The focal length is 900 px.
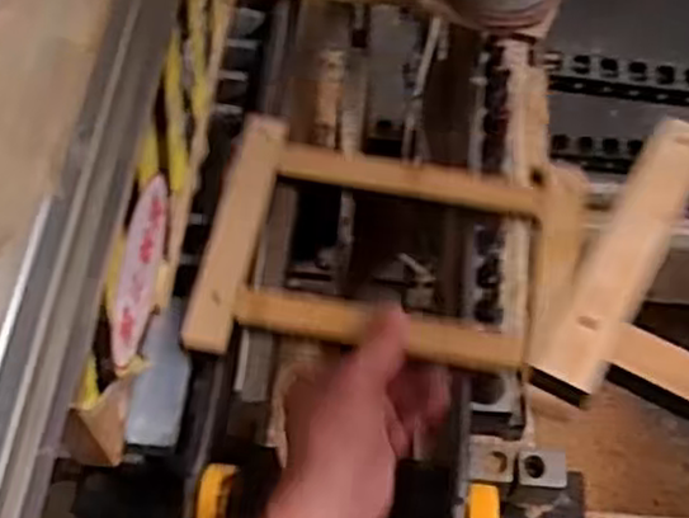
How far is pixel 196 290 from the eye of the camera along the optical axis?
0.581m

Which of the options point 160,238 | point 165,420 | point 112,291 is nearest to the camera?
point 112,291

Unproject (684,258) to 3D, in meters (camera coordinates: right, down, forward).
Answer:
(0.598, -0.001, 1.561)

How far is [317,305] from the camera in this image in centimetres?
57.9

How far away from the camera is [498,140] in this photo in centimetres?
81.0

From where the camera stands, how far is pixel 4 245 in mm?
311

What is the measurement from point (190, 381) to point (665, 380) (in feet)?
0.975

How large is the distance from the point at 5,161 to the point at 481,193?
363mm

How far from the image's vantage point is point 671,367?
0.382 m

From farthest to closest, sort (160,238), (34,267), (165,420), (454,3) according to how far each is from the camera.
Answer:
(454,3), (165,420), (160,238), (34,267)

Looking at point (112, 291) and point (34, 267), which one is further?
point (112, 291)

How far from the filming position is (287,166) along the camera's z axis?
0.637m

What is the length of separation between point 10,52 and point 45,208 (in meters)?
0.064

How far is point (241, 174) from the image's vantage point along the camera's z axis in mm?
625

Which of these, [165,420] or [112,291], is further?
[165,420]

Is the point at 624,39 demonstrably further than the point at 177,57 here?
Yes

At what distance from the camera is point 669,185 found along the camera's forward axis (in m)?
0.448

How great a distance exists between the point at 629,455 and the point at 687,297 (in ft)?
0.995

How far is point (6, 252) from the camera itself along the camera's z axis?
1.020 feet

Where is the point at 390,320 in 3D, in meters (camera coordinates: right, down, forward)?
(0.028, 0.038, 0.543)

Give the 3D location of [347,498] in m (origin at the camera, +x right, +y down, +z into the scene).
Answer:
(0.001, 0.127, 0.470)

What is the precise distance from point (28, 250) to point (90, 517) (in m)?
0.335

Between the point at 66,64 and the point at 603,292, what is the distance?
0.805ft
